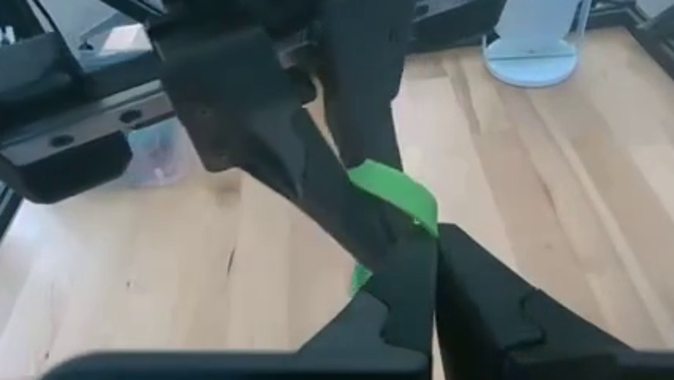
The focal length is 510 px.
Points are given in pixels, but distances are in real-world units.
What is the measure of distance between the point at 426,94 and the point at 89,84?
47.3 centimetres

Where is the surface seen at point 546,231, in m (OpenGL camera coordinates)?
(0.179, -0.036, -0.429)

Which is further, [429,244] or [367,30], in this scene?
[367,30]

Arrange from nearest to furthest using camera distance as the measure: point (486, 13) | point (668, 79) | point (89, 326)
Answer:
point (486, 13), point (89, 326), point (668, 79)

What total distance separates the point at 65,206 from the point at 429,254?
0.531 metres

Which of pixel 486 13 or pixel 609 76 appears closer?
pixel 486 13

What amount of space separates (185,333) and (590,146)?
40.6cm

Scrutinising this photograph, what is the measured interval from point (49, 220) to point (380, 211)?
0.485 m

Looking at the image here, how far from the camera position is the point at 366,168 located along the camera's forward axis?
0.486ft

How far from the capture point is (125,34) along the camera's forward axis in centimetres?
70.1

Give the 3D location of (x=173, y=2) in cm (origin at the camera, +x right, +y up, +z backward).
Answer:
(-4.7, 5.5, -15.2)

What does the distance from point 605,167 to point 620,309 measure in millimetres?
155

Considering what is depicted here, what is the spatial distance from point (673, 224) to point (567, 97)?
190 mm

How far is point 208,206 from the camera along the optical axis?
1.672 feet

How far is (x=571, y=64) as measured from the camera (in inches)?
22.37

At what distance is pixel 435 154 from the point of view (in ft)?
1.688

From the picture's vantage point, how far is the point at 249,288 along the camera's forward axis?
43.5 cm

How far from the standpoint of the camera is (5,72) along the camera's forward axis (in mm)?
140

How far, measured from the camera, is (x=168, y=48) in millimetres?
142

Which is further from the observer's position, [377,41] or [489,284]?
[377,41]

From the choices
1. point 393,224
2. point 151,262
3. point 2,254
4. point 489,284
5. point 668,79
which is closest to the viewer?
point 489,284

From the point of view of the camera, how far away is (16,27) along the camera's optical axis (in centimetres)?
59.6

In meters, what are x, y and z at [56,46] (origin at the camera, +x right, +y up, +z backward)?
(-0.078, 0.040, -0.147)
